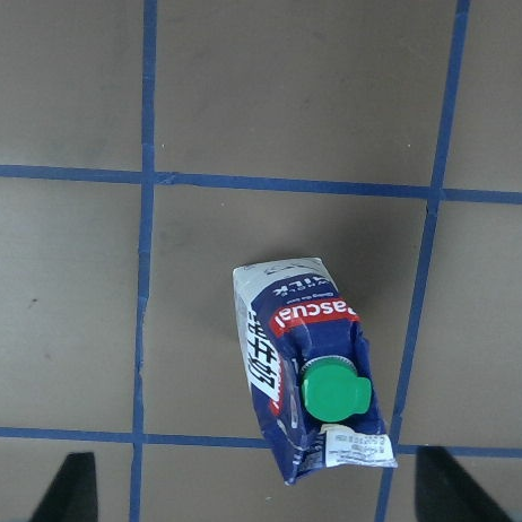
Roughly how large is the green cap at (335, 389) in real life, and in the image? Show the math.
Physical size ≈ 3.5 cm
Edges: (302, 389), (371, 389)
Size in pixels = 371 - 302 = 69 px
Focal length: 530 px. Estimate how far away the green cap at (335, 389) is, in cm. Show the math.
Distance = focal length × physical size / size in pixels = 530 × 3.5 / 69 = 26.9 cm
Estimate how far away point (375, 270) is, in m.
0.449
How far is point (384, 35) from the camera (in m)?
0.403
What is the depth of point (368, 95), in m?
0.414
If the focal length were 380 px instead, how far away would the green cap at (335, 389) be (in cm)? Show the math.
Distance = focal length × physical size / size in pixels = 380 × 3.5 / 69 = 19.3 cm
